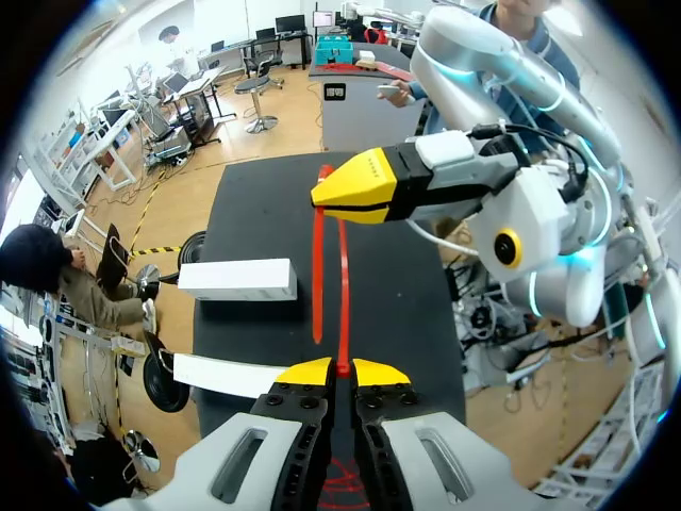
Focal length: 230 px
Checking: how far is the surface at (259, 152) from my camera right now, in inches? 73.3 in.
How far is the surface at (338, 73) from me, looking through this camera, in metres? 1.165 m.
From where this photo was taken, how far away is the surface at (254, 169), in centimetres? 71.5 cm.
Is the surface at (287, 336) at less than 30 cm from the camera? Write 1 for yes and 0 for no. 0
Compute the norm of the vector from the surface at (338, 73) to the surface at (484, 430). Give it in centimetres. 265.6 cm.
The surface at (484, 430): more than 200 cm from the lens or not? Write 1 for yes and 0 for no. 0
